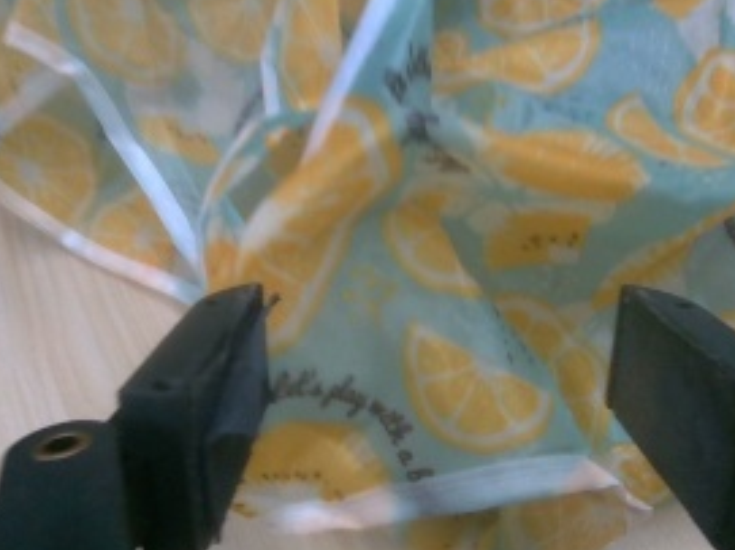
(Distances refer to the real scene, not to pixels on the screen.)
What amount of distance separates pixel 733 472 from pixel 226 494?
63 mm

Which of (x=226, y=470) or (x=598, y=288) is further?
(x=598, y=288)

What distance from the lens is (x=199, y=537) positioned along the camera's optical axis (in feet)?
0.23

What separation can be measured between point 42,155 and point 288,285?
166 mm

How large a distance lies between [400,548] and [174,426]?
0.403ft

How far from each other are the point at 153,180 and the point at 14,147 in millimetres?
67

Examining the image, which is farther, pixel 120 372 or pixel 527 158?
pixel 120 372

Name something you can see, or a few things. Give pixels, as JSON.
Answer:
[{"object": "fruit-print cloth", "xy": [568, 161]}]

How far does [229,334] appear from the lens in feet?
0.27

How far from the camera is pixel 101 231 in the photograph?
0.23m

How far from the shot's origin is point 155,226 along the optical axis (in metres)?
0.23

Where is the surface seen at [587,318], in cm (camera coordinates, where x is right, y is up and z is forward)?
(6.2, -1.2, 16.5)

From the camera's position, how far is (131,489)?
0.222 ft

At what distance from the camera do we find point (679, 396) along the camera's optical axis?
0.08 m

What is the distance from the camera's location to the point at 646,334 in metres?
0.09

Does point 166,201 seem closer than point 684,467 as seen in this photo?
No

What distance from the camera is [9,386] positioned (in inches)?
8.29

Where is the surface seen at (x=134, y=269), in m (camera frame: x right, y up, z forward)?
(-0.088, 0.002, 0.226)
